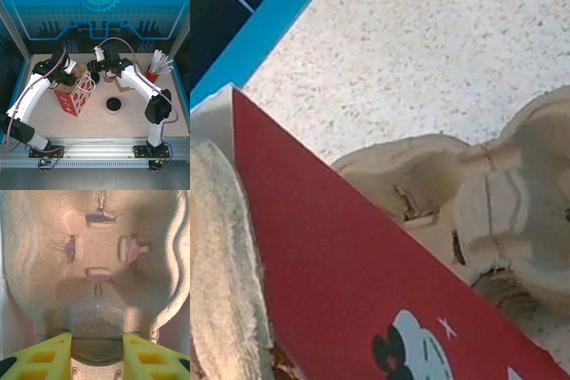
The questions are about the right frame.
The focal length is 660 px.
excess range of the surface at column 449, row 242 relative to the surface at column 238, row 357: 9.8 inches.
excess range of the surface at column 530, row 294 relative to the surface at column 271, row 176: 6.7 inches.
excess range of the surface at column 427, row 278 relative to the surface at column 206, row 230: 3.3 inches.
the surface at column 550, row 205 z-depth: 12.4 inches.
